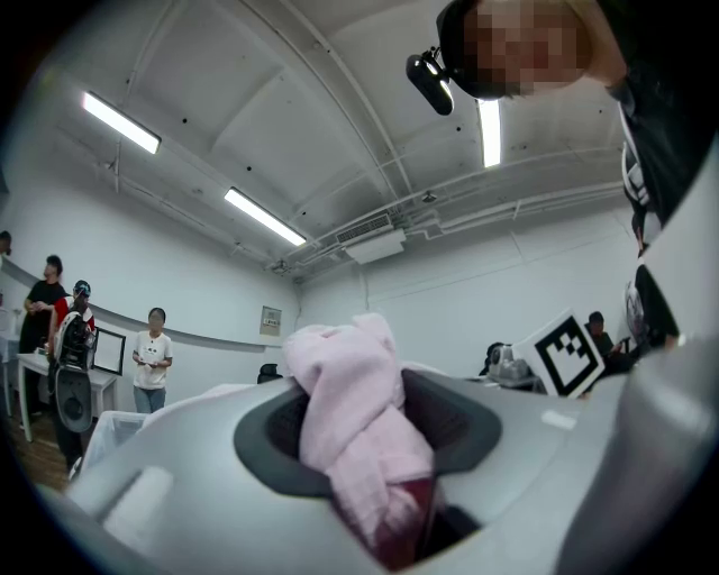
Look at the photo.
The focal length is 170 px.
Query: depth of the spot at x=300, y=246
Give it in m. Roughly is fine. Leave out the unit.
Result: 2.66
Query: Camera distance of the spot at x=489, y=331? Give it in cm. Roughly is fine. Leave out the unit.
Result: 194
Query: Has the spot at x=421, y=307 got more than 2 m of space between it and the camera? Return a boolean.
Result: true
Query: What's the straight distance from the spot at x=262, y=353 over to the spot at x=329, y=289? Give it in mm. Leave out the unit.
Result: 1812
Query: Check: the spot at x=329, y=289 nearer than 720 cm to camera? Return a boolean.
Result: true
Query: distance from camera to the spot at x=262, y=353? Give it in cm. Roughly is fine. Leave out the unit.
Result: 274
